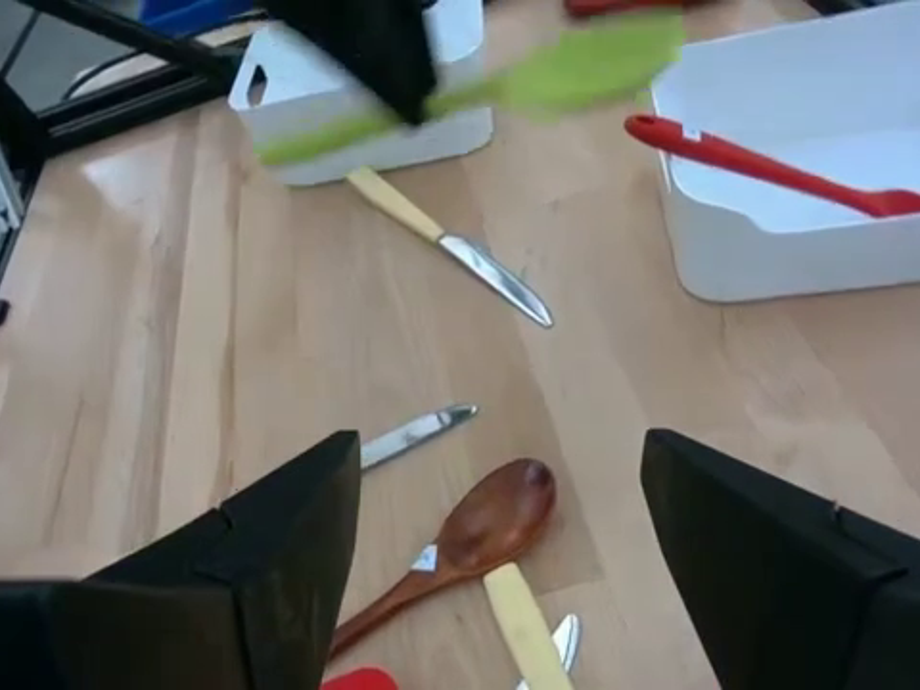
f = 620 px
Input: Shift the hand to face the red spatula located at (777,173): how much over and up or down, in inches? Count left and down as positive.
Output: (-6.3, -1.2)
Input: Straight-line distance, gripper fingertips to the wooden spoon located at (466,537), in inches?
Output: 8.1
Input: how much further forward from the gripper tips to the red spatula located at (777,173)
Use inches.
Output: 8.9
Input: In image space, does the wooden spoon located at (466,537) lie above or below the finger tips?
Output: below
